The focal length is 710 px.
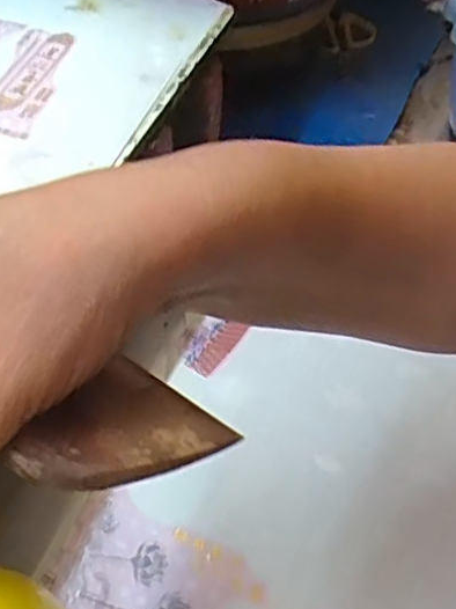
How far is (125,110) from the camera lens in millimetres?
413

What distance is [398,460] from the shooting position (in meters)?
0.43

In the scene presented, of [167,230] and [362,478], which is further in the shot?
[362,478]

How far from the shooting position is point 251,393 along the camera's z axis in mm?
443

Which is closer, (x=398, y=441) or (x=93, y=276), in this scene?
(x=93, y=276)

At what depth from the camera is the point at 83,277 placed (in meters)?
0.17

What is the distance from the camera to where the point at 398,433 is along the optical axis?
1.440ft

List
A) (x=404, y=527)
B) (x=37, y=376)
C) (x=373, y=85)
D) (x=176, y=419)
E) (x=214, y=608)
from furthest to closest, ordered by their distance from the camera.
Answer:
(x=373, y=85)
(x=404, y=527)
(x=214, y=608)
(x=176, y=419)
(x=37, y=376)

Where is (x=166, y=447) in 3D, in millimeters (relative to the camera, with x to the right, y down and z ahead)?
(-17, 39, 190)

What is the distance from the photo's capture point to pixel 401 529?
0.40 meters

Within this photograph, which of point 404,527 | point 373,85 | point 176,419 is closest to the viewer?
point 176,419

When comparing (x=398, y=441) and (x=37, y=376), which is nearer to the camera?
(x=37, y=376)

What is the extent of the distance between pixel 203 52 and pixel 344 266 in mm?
260

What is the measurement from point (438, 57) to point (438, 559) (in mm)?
476

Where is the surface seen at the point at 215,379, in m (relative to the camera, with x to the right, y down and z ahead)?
(-0.008, 0.047, 0.445)

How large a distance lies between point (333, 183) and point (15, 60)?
29.8 centimetres

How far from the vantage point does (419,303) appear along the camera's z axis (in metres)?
0.28

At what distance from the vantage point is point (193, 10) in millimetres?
485

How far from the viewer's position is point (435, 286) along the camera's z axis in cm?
27.7

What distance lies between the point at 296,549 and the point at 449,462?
111 millimetres

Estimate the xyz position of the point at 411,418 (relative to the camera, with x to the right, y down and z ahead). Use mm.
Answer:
(112, 70, 444)

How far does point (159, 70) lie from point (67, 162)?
3.87 inches
